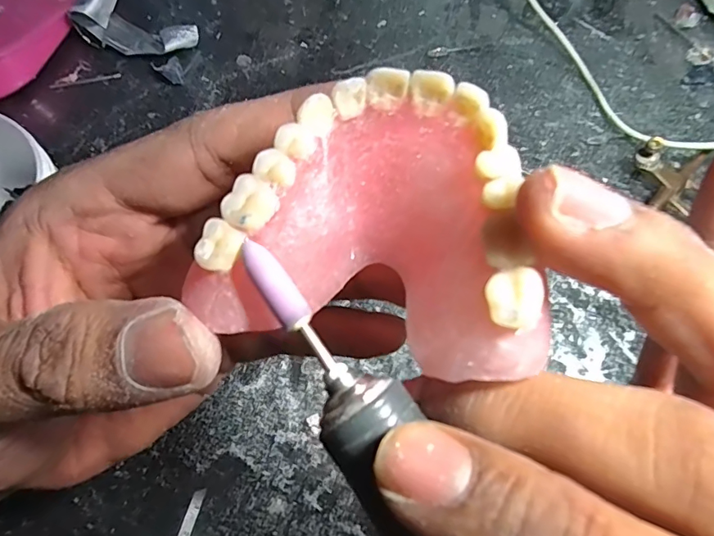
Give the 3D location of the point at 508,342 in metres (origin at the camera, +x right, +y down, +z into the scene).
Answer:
(0.023, 0.011, 0.072)

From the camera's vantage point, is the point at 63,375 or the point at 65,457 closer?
the point at 63,375

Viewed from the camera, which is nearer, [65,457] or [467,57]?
[65,457]

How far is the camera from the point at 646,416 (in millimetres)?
68

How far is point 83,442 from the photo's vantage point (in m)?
0.145

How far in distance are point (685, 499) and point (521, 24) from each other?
0.363 m

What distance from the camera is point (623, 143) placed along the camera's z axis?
0.306m

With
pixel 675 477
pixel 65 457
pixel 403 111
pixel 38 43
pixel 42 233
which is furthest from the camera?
pixel 38 43

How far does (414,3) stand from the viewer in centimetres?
35.2

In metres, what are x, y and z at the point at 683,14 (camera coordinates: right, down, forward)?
(0.242, -0.188, 0.353)

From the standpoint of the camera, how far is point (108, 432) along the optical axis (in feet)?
0.480

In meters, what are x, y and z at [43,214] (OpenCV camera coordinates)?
(-0.075, -0.013, 0.114)

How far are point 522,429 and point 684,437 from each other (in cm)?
2.1

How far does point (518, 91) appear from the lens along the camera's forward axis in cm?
32.4

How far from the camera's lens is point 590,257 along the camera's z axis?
68mm

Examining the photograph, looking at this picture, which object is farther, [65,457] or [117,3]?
[117,3]

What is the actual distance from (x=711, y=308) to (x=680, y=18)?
1.278 feet

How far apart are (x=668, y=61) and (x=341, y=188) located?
35.8 cm

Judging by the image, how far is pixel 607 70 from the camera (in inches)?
13.17

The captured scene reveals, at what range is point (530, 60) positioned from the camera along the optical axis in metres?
0.335

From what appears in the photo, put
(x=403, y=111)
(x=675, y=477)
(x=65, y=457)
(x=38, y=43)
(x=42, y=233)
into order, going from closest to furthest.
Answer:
(x=675, y=477) → (x=403, y=111) → (x=42, y=233) → (x=65, y=457) → (x=38, y=43)

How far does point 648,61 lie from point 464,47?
13.2cm
